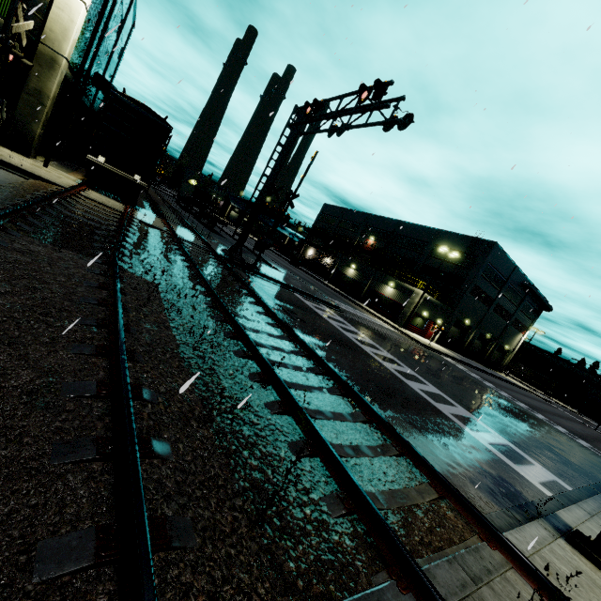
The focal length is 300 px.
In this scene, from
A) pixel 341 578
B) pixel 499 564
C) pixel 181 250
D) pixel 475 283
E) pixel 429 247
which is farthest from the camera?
pixel 429 247

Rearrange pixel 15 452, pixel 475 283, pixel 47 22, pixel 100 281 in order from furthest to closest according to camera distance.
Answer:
pixel 475 283, pixel 47 22, pixel 100 281, pixel 15 452

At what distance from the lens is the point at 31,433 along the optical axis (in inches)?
94.3

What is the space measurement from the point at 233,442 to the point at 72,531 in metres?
1.80

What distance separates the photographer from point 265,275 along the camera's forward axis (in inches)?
719

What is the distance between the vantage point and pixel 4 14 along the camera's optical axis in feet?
41.7

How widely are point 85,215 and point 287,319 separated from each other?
7.77 m

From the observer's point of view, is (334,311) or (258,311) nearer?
(258,311)

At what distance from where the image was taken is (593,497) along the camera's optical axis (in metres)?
8.44

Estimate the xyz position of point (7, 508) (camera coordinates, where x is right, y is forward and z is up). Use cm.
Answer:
(-183, 188, -130)

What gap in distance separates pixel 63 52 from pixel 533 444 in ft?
88.6

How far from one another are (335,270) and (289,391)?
43713mm

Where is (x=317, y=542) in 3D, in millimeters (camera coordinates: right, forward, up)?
(161, 2787, -2243)

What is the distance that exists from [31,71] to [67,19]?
9.31ft

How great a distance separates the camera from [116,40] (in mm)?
25781

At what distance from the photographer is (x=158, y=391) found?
12.0 ft

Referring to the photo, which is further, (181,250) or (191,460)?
(181,250)

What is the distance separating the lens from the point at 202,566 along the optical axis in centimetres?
212

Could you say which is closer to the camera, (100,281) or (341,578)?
(341,578)

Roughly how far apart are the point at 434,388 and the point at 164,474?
12.9m

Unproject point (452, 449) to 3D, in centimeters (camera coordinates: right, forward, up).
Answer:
(368, 730, -362)

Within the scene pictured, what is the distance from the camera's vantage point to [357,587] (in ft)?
8.32

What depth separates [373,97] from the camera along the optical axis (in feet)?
34.5
